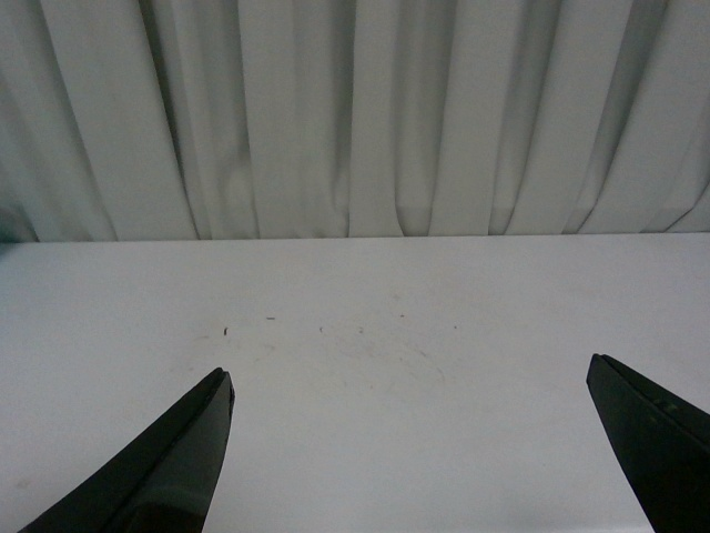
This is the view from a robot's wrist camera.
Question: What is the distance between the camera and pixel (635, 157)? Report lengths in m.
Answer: 0.60 m

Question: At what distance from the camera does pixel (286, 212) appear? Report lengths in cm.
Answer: 63 cm

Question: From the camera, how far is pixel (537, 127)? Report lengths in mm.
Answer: 577 mm

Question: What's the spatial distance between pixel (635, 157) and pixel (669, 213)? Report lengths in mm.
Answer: 138 mm

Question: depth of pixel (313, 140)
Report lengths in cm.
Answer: 58 cm

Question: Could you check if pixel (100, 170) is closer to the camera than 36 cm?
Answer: nope

